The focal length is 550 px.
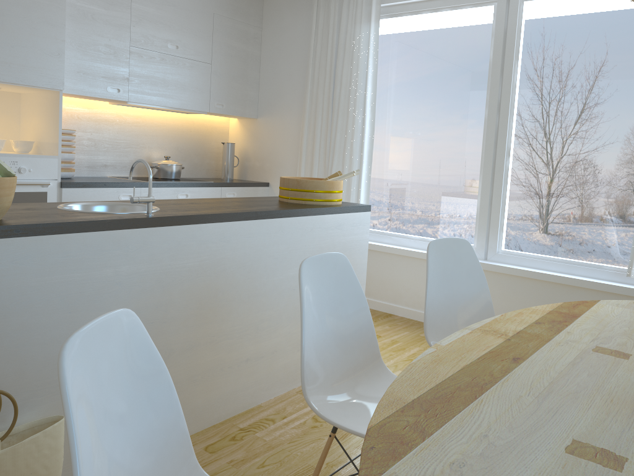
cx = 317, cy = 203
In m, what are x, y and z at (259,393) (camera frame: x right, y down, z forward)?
(-0.28, 0.92, 2.66)

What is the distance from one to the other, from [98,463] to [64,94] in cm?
352

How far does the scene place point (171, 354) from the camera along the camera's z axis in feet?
7.27

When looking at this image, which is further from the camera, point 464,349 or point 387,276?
point 387,276

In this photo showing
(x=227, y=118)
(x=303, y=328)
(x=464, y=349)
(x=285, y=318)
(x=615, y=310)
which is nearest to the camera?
(x=464, y=349)

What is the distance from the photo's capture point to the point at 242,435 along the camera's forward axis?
2.37m

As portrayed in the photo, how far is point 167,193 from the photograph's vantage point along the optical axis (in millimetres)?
4299

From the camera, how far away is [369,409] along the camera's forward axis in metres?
1.70

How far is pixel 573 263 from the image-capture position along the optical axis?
11.9 ft

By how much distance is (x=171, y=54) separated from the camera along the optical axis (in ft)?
14.5

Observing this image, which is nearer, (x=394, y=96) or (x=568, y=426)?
(x=568, y=426)

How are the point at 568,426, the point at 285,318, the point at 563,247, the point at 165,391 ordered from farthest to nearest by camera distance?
the point at 563,247, the point at 285,318, the point at 165,391, the point at 568,426

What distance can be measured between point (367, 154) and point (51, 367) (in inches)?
121

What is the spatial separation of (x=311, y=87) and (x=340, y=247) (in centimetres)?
212

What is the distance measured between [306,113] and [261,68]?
0.79 meters

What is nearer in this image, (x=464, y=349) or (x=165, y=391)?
(x=165, y=391)

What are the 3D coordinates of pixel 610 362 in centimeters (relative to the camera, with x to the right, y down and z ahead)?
(77, 42, 143)

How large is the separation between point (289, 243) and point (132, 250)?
0.89 meters

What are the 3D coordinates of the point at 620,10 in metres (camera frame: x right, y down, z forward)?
(1.90, -1.21, 3.44)

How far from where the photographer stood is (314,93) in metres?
4.76

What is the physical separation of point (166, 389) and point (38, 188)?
2843mm

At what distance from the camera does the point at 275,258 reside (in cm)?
266

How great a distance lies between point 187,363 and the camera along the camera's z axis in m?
2.29
